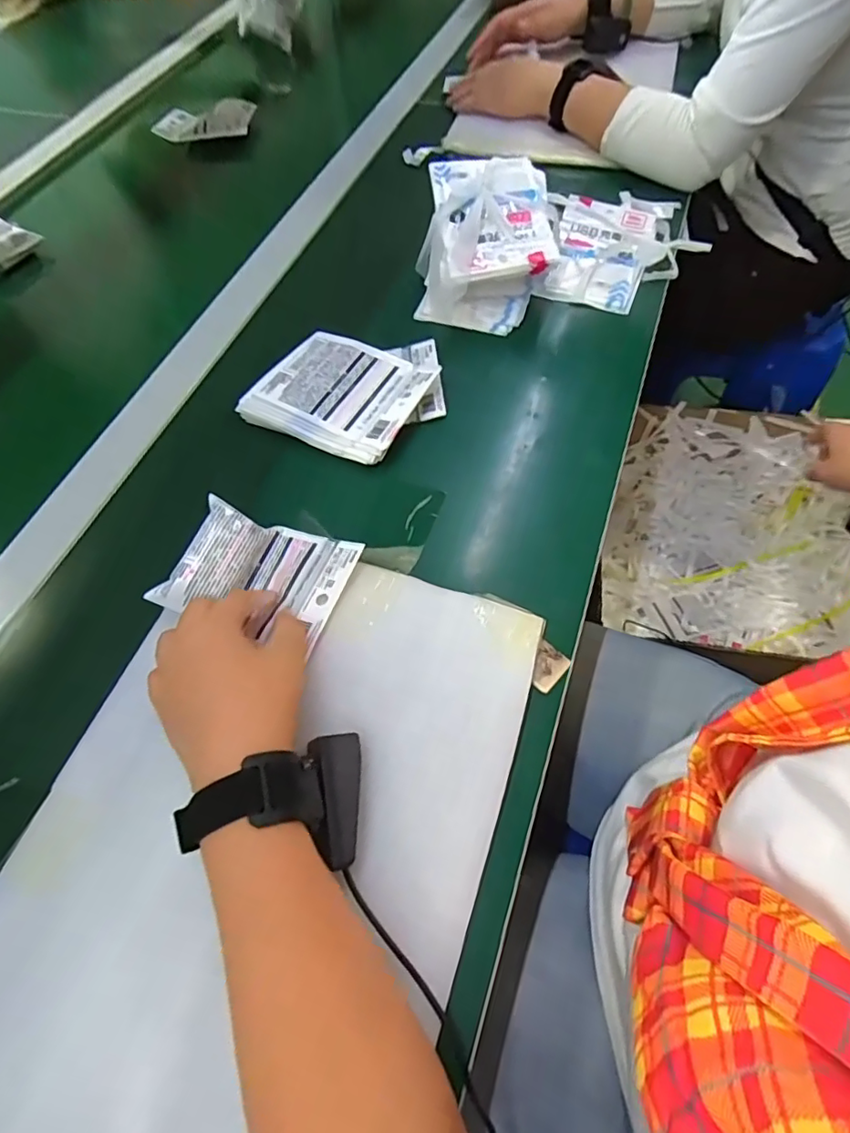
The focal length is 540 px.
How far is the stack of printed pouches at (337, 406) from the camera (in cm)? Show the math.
Endpoints: (235, 410), (438, 369)
Actual size: about 18.8 cm
Size in pixels = sqrt((438 - 235)^2 + (410 - 369)^2) = 207 px
Distance from the camera = focal length * actual size / size in pixels = 540 * 18.8 / 207 = 49.0 cm
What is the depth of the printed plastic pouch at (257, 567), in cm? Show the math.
Endpoints: (145, 599), (363, 546)
Actual size: about 16.1 cm
Size in pixels = sqrt((363 - 145)^2 + (599 - 546)^2) = 224 px
Distance from the camera = focal length * actual size / size in pixels = 540 * 16.1 / 224 = 38.8 cm
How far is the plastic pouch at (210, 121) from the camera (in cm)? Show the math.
Endpoints: (152, 126), (254, 116)
Actual size: about 14.9 cm
Size in pixels = sqrt((254 - 152)^2 + (126 - 116)^2) = 102 px
Distance from the camera = focal length * actual size / size in pixels = 540 * 14.9 / 102 = 78.9 cm
